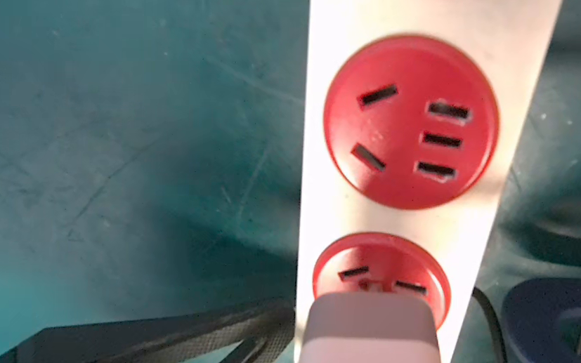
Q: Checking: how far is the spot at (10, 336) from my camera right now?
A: 22.1 cm
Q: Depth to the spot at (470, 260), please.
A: 10.9 cm
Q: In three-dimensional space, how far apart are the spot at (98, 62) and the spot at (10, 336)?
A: 14.2 cm
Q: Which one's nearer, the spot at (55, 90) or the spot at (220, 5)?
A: the spot at (220, 5)
